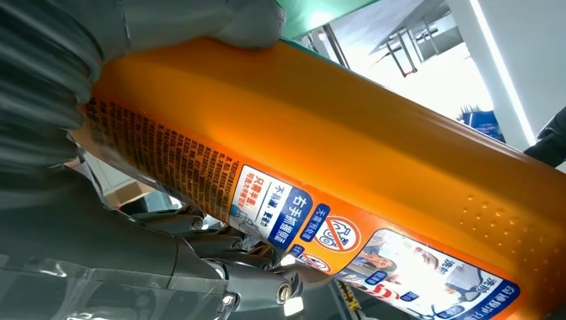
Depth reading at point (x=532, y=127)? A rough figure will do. 1.3 m
